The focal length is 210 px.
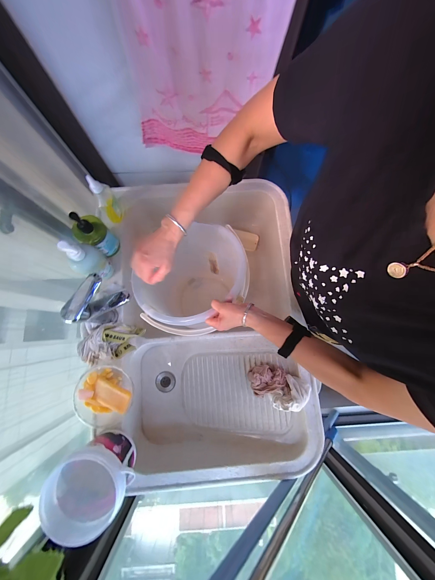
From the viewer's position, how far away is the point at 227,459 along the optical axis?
0.556 meters

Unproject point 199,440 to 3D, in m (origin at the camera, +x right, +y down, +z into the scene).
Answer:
(-0.054, 0.456, 0.637)

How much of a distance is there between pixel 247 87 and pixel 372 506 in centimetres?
103.7

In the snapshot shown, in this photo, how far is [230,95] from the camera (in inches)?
17.80

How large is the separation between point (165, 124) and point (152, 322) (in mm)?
482

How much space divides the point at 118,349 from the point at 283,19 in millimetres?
754

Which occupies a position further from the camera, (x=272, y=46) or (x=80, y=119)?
(x=80, y=119)

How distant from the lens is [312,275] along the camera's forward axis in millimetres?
296

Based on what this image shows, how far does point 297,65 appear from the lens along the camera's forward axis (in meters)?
0.238

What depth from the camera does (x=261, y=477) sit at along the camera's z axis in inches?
20.79

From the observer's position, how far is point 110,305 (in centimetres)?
46.5

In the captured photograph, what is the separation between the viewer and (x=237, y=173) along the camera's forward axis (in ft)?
1.243

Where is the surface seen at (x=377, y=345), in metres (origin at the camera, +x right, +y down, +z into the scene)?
(0.180, 0.062, 0.237)

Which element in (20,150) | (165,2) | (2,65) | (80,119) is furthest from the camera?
(20,150)

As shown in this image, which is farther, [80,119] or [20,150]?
[20,150]

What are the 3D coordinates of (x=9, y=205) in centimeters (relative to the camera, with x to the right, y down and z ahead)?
(-51.6, -21.0, 52.0)

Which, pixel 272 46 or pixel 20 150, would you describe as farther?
pixel 20 150

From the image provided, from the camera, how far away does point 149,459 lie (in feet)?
1.980

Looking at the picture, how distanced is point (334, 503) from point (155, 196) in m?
1.379

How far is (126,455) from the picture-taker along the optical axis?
487 mm

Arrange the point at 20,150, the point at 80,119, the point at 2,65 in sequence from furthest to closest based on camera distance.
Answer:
the point at 20,150 > the point at 80,119 > the point at 2,65

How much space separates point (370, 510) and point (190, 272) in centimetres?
85.5

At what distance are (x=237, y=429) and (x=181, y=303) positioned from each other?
439mm
